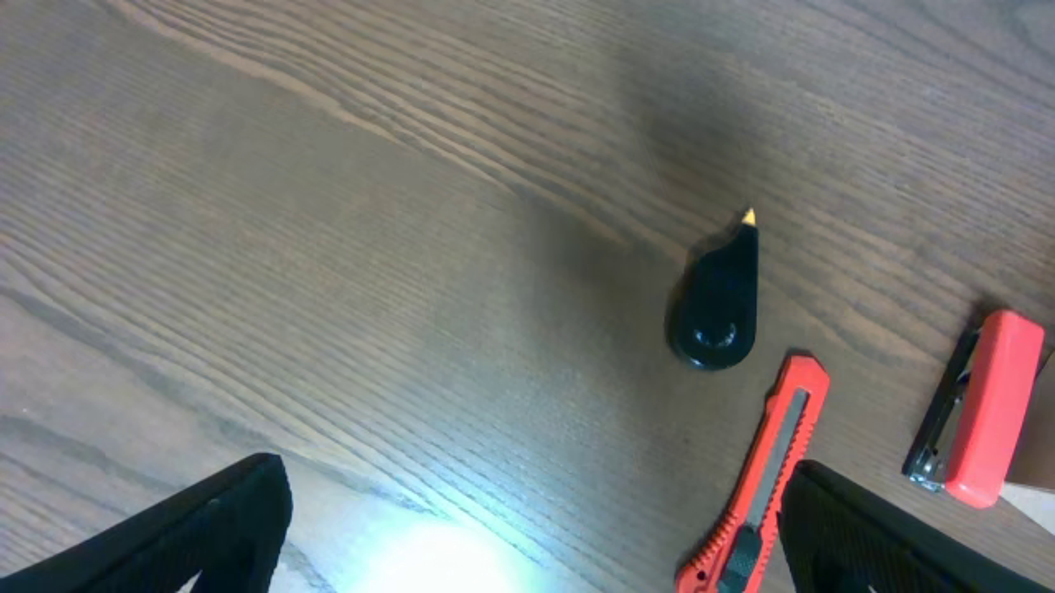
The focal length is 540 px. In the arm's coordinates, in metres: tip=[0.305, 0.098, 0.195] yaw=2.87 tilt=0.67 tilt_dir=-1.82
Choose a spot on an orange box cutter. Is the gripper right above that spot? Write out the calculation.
Orange box cutter: at (727, 567)
Spot straight below the gripper: (533, 438)
Gap right in the picture ≈ 0.101 m
Gap up in the picture ≈ -0.063 m
Picture right, in the arm's axes = (cos(yaw), sin(yaw)) = (cos(2.87), sin(2.87)) = (-0.963, 0.268)
Picture up, in the arm's axes = (-sin(yaw), cos(yaw)) = (-0.268, -0.963)
Move = gap right * picture right + gap up * picture up = 0.101 * (-0.963, 0.268) + (-0.063) * (-0.268, -0.963) = (-0.080, 0.088) m
Target = tip + move = (0.305, 0.098) + (-0.080, 0.088) = (0.225, 0.186) m
Length of the move = sqrt((-0.080)^2 + 0.088^2) = 0.119 m
Lined up (within 0.02 m)? 0.119 >= 0.02, so no
